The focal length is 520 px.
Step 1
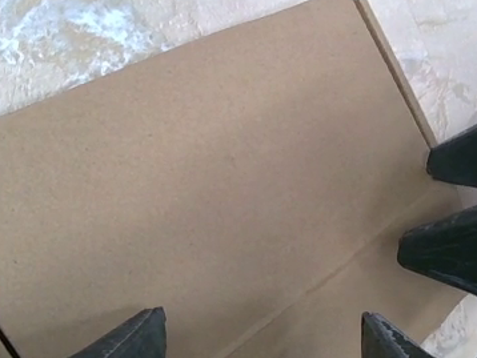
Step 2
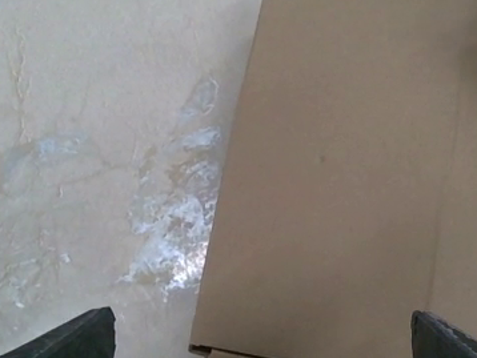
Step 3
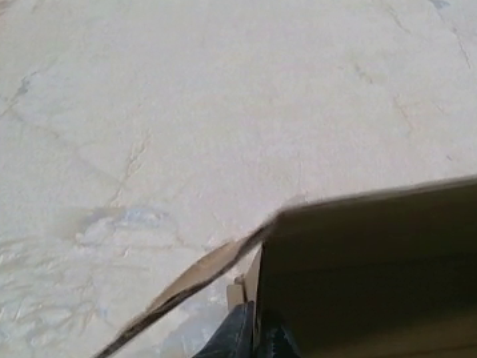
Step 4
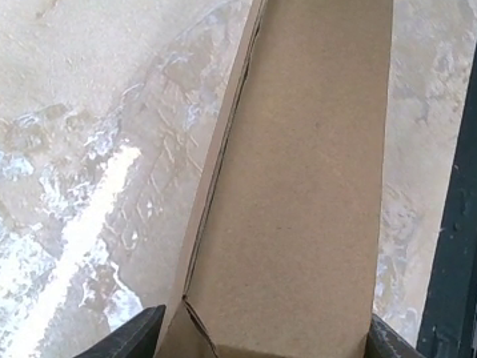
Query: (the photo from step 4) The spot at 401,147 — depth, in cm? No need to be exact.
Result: 30 cm
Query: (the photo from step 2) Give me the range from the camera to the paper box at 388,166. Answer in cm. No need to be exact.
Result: 21 cm
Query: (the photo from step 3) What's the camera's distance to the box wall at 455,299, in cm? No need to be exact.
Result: 20 cm
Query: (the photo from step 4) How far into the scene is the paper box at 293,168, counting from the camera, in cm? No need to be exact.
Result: 15 cm
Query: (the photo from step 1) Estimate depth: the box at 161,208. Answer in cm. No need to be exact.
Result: 16 cm
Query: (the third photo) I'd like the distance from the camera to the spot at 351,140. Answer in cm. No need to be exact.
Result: 32 cm
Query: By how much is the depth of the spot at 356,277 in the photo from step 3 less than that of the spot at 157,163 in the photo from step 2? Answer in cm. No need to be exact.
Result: 10 cm
